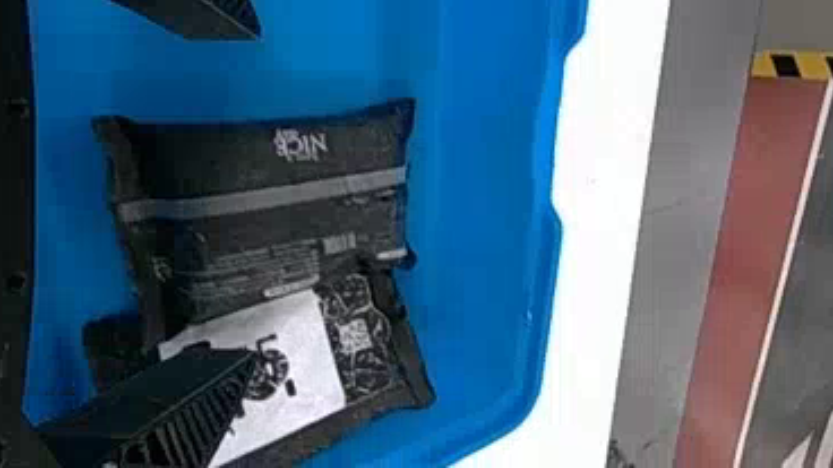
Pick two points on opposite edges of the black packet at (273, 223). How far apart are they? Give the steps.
Physical span: about 12.3 cm
Opposite edges: (120, 233), (403, 216)
Span in the image = sqrt((403 - 120)^2 + (233 - 216)^2) = 284 px
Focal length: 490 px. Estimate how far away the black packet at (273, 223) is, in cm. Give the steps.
Depth = focal length * physical span / span in the image = 490 * 12.3 / 284 = 21.2 cm
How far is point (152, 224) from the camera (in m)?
0.194
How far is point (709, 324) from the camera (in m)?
2.421
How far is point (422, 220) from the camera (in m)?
0.283
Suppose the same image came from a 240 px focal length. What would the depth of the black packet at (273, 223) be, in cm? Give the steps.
Depth = focal length * physical span / span in the image = 240 * 12.3 / 284 = 10.4 cm
